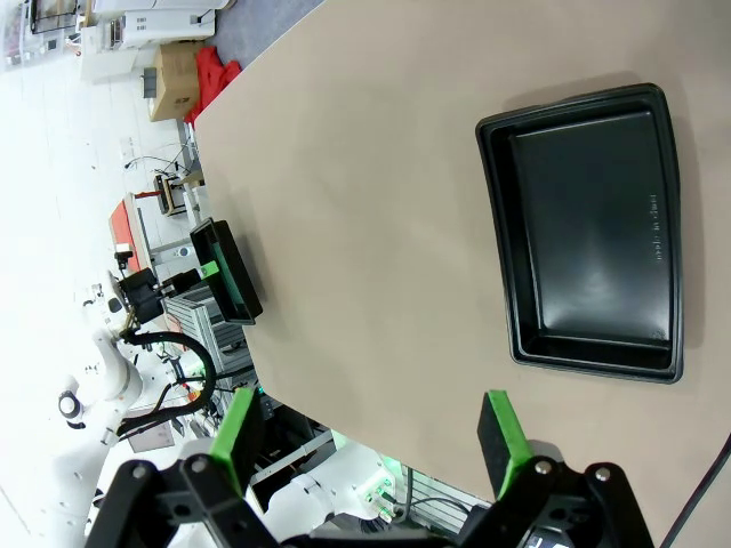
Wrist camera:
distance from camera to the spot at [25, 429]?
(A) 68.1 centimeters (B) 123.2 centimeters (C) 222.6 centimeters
(C)

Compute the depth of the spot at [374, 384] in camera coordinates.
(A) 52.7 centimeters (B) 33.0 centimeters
(A)

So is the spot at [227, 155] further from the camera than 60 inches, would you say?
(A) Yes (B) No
(B)

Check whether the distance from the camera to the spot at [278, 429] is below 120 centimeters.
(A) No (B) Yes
(A)

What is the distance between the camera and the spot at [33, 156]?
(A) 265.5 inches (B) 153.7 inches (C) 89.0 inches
(C)

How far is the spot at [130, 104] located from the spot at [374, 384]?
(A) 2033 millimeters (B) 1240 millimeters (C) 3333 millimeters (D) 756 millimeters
(C)

